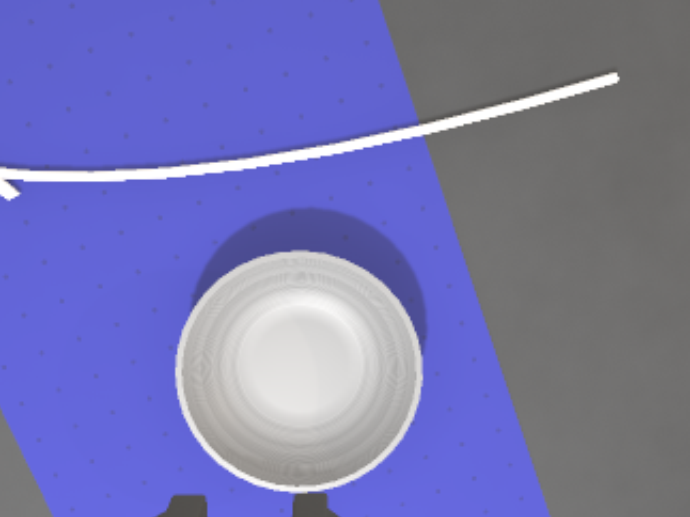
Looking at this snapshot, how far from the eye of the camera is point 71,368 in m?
0.326

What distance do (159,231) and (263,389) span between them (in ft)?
0.304

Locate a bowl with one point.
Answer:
[300, 372]

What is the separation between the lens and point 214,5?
1.064 ft

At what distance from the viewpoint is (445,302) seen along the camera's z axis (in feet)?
1.098

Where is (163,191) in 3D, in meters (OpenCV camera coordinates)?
(-0.086, -0.030, 0.326)

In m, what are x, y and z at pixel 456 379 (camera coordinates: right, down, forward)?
(0.058, 0.063, 0.336)

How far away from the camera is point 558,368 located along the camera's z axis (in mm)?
339

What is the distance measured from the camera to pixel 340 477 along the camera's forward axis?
1.016 ft

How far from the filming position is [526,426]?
0.339 m

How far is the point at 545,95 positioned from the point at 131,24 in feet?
0.640

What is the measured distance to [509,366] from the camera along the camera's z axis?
338 millimetres

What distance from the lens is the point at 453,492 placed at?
13.33 inches
